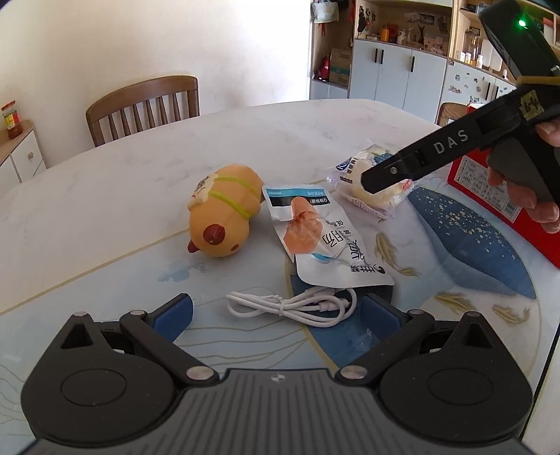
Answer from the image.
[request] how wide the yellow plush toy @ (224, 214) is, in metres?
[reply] Around 0.044 metres, I'd say.
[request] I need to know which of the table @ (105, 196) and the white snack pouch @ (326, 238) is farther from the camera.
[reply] The table is farther.
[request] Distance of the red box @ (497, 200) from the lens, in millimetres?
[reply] I'd say 231 millimetres.
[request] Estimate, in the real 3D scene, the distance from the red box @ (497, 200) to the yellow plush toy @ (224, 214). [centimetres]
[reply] 30.7 centimetres
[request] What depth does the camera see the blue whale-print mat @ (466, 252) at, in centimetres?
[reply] I'd estimate 19.4 centimetres.
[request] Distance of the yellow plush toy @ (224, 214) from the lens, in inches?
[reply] Approximately 6.5 inches.
